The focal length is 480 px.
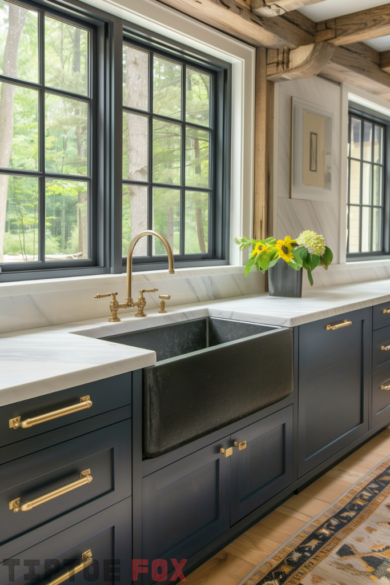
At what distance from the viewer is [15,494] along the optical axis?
1.10 metres

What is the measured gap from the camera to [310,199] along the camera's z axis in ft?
10.9

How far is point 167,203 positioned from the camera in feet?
8.58

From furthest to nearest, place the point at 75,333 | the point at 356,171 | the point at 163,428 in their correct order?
1. the point at 356,171
2. the point at 75,333
3. the point at 163,428

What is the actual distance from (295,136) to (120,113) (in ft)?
4.48

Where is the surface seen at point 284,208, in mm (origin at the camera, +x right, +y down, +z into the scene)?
(577, -542, 3088)

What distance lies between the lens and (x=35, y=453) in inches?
44.9

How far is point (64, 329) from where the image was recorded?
181 cm

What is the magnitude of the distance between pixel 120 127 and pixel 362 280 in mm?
2408

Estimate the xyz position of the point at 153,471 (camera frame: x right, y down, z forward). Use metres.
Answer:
(-0.12, 0.54, 1.44)

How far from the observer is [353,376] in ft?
8.41

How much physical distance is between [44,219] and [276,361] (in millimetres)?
1151

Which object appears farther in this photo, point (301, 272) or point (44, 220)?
point (301, 272)

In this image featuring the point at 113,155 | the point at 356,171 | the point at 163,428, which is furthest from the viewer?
the point at 356,171

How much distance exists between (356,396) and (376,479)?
1.41 feet

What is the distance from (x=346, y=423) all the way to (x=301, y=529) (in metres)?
0.73

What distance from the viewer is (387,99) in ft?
13.4

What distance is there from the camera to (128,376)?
136cm

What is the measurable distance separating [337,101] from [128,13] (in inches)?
77.5

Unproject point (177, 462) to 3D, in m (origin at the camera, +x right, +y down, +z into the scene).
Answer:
(-0.05, 0.54, 1.52)

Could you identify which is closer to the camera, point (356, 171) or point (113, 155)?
point (113, 155)

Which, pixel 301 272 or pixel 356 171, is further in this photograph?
pixel 356 171

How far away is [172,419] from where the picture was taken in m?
1.45
